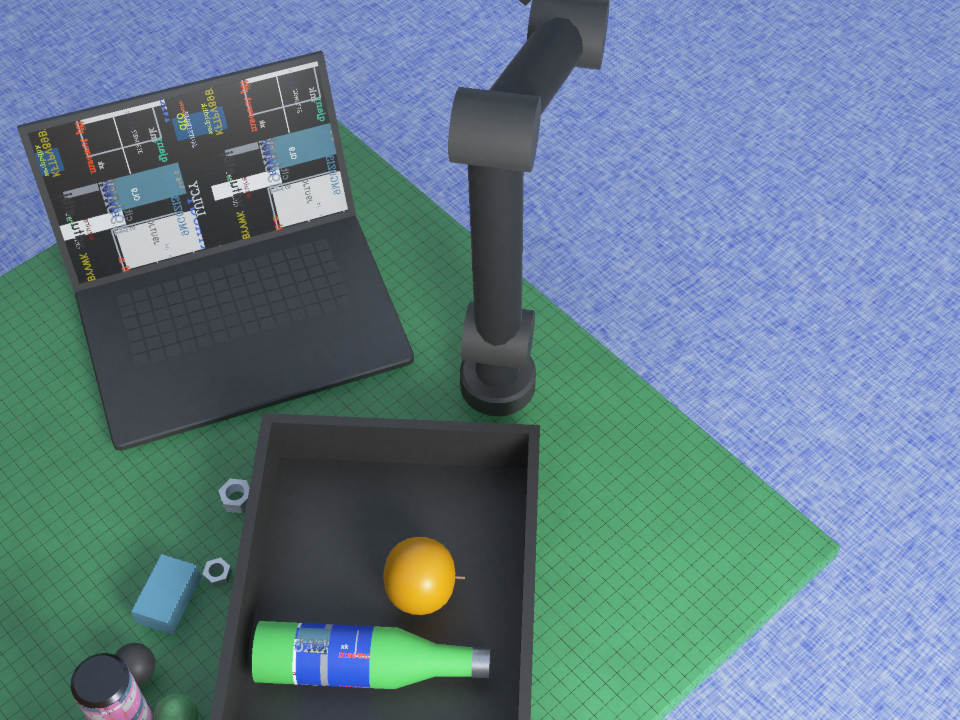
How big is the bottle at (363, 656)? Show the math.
Physical span ≈ 23.1 cm
Edges: (252, 651), (489, 663)
Span in the image = √((489 − 252)² + (663 − 651)²) = 237 px
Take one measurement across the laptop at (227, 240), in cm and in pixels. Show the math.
Physical span ≈ 35.5 cm
Edges: (73, 287), (353, 203)
Span in the image = √((353 − 73)² + (287 − 203)²) = 292 px
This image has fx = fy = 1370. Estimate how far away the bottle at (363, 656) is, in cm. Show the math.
Depth = focal length × physical span / span in the image = 1370 × 23.1 / 237 = 133.5 cm
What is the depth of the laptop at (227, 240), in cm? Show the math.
Depth = focal length × physical span / span in the image = 1370 × 35.5 / 292 = 166.6 cm
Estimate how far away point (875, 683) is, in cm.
206.2
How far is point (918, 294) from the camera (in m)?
2.49
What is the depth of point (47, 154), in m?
1.56
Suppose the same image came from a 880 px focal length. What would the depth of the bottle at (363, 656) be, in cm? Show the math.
Depth = focal length × physical span / span in the image = 880 × 23.1 / 237 = 85.8 cm
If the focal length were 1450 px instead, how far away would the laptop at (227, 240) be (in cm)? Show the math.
Depth = focal length × physical span / span in the image = 1450 × 35.5 / 292 = 176.3 cm
